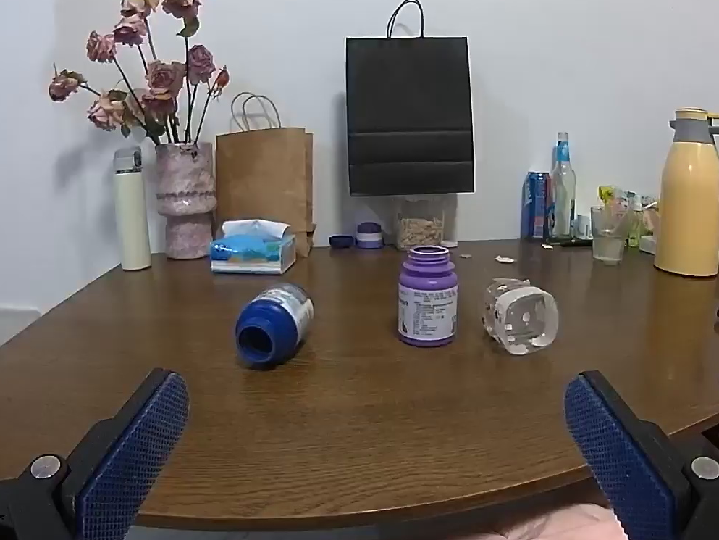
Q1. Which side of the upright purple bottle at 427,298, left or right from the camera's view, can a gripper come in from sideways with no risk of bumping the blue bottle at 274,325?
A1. right

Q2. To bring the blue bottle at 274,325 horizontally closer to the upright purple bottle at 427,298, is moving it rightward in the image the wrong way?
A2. no

